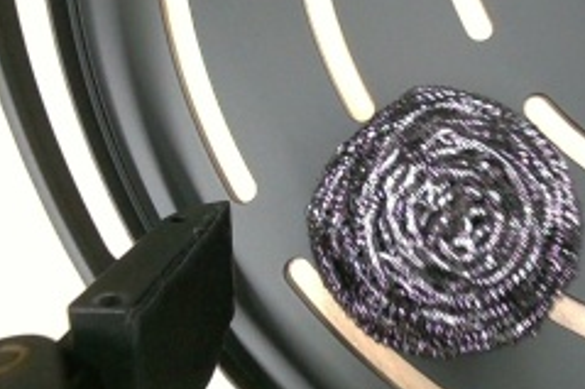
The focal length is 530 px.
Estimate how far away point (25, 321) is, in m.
0.155
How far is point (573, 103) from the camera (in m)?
0.150
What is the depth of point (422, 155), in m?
0.112
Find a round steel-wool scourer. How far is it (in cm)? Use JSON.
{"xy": [444, 211], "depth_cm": 11.1}
